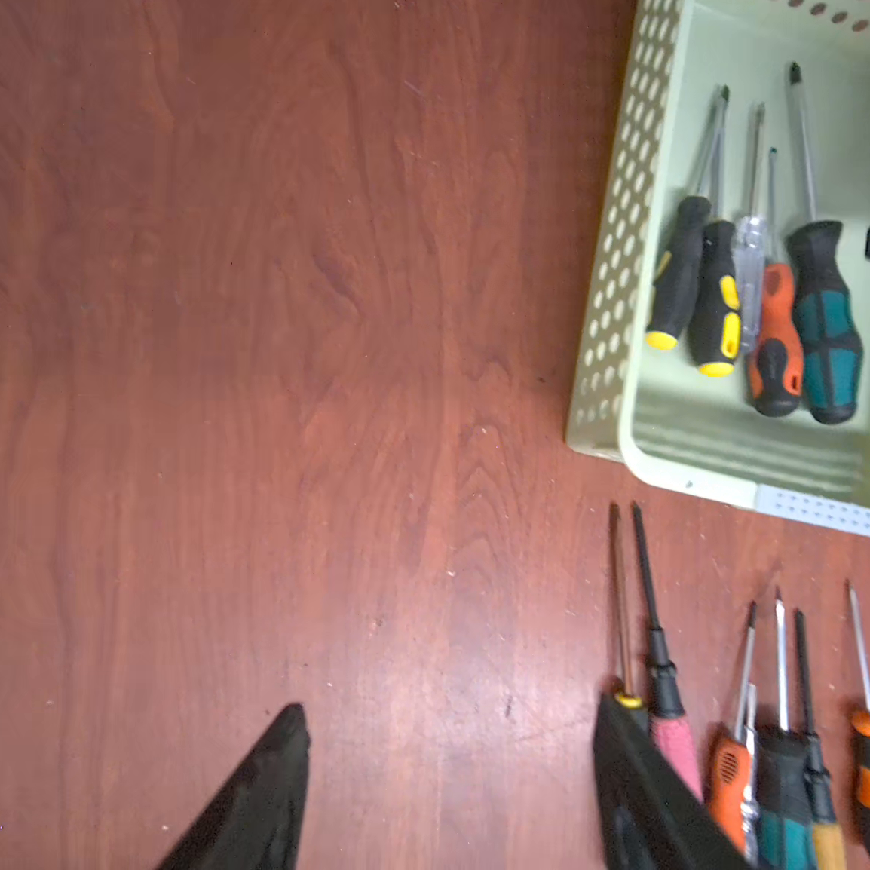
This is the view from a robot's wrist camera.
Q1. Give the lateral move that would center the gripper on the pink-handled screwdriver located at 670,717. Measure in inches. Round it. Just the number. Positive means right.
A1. 4

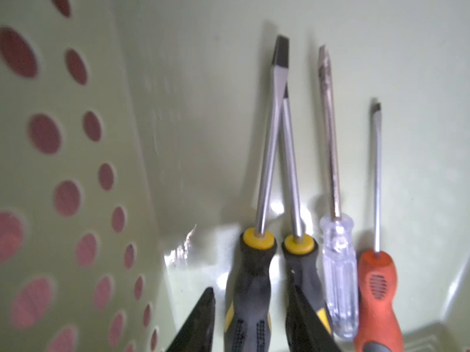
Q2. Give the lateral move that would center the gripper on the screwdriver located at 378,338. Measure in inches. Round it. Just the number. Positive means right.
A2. 3

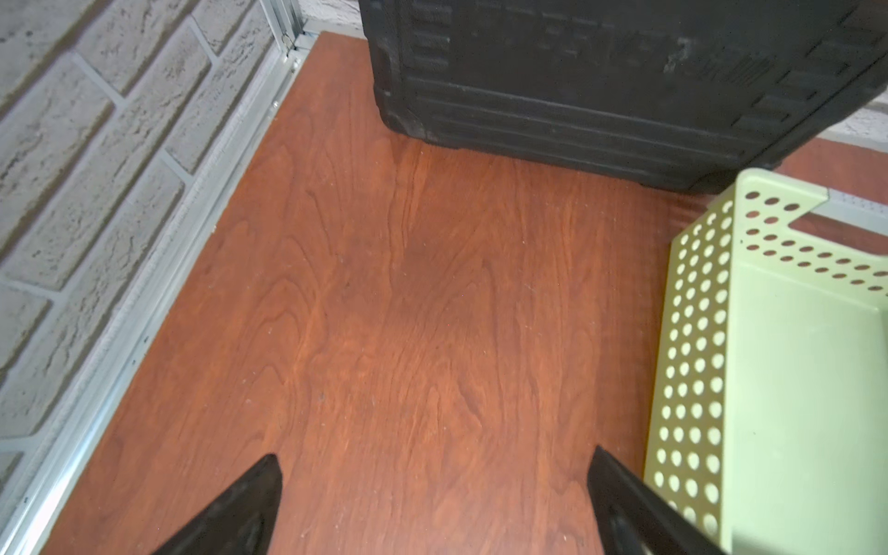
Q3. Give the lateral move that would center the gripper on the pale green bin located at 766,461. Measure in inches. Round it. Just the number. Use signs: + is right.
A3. 10

